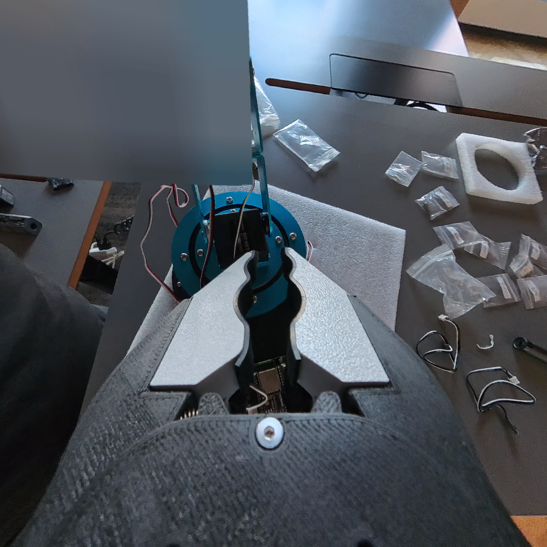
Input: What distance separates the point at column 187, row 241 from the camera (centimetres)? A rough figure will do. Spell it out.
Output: Twenty centimetres
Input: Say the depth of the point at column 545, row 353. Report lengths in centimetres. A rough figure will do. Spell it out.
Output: Twenty-eight centimetres
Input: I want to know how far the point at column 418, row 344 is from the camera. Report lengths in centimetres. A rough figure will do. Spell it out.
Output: Twenty-eight centimetres
